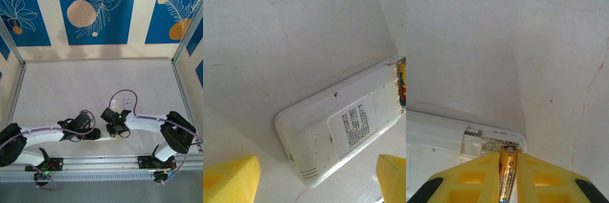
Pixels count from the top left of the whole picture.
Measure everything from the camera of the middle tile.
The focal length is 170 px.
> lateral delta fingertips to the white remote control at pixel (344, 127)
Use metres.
0.017 metres to the right
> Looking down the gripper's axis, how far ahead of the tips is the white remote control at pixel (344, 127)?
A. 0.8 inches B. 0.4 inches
A
